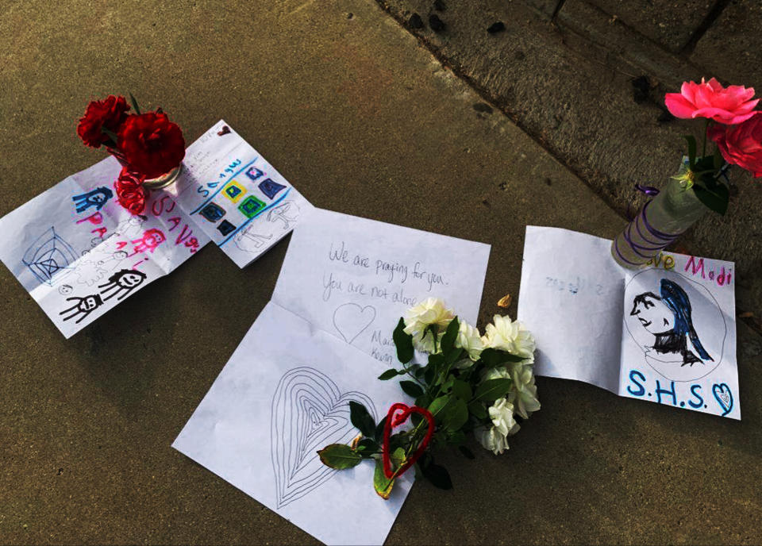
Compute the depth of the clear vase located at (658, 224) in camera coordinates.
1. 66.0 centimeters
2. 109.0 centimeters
1

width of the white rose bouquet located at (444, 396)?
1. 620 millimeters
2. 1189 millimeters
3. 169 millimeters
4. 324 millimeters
3

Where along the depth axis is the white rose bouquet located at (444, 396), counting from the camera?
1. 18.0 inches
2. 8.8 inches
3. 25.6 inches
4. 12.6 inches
3

